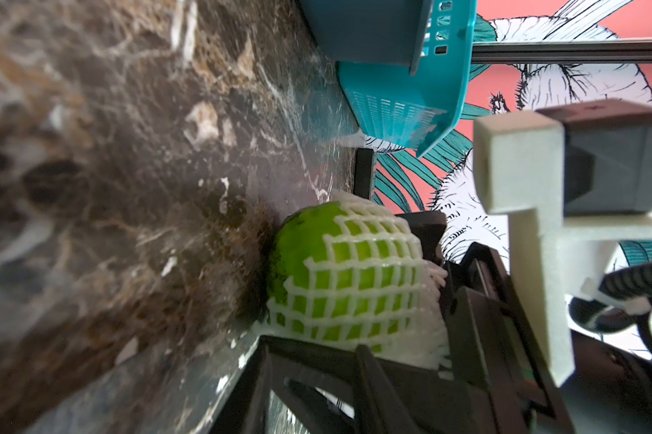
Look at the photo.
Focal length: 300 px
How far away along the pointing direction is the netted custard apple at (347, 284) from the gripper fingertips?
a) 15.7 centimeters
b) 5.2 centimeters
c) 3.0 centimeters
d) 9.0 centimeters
c

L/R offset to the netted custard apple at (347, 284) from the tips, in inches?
0.6 inches to the right

